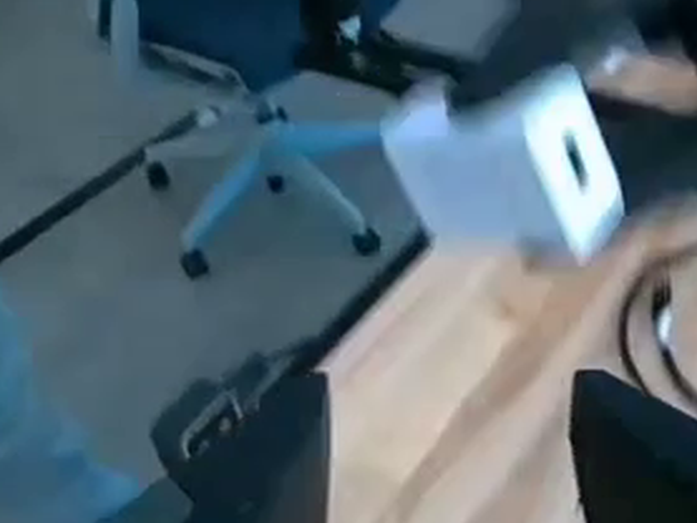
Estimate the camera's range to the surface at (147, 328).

1762 millimetres

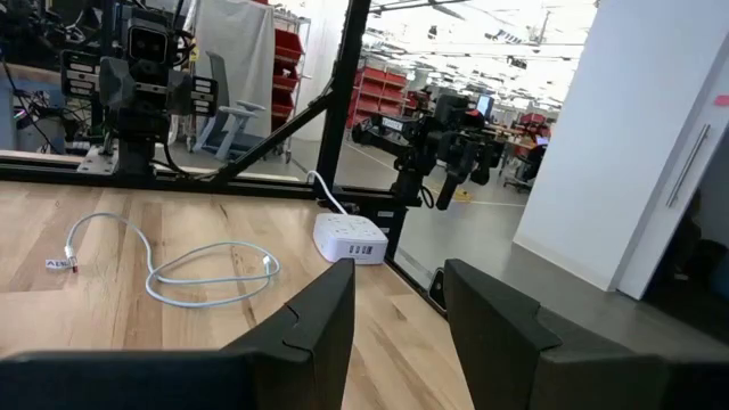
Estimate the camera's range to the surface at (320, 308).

71 millimetres

